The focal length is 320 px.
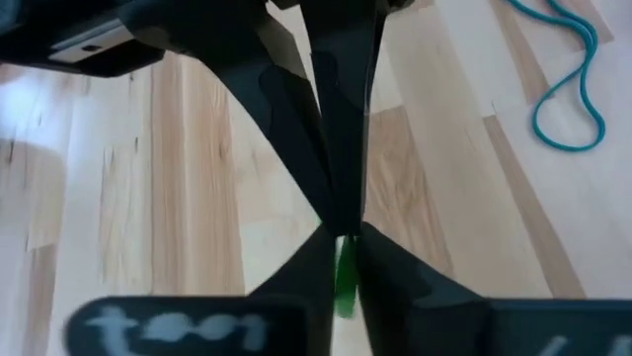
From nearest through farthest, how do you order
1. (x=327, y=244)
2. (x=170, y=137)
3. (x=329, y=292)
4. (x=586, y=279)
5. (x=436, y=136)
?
(x=329, y=292), (x=327, y=244), (x=586, y=279), (x=436, y=136), (x=170, y=137)

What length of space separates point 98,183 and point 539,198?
0.341 m

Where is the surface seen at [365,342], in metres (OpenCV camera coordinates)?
(0.028, 0.094, 0.186)

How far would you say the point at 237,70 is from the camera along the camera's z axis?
8.3 cm

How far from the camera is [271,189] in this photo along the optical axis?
0.764ft

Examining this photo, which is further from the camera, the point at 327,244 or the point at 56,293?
the point at 56,293

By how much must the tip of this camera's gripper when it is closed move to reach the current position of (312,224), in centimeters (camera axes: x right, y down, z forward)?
(-1.4, 1.0, 10.6)

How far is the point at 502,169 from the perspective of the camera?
0.192 metres

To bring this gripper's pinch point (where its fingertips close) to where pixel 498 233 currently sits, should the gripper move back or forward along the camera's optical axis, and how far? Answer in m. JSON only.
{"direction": "forward", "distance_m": 0.073}

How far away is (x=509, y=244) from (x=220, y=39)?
18.0 cm

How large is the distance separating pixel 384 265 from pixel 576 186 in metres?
0.167

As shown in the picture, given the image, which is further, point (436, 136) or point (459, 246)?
point (436, 136)

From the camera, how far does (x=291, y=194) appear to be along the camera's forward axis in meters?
0.227

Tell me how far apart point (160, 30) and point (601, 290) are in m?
0.221

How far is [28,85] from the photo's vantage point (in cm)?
36.3

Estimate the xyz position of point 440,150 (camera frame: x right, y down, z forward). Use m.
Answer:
(0.079, -0.020, 0.206)

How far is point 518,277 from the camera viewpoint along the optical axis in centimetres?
17.3

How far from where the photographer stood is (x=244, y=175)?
243 mm

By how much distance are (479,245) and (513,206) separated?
0.030 metres

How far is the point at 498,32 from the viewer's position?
0.717ft

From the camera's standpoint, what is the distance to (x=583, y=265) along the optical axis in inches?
6.55

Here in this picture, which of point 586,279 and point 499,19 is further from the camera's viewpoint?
point 499,19

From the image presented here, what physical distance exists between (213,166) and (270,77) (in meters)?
0.185

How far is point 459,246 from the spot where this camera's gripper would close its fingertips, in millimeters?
107

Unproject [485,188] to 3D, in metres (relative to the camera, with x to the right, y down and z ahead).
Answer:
(0.101, 0.004, 0.191)

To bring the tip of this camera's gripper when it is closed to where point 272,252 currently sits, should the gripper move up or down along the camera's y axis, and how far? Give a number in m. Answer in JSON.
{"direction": "down", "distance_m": 0.029}

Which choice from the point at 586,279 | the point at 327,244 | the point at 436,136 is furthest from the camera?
the point at 436,136
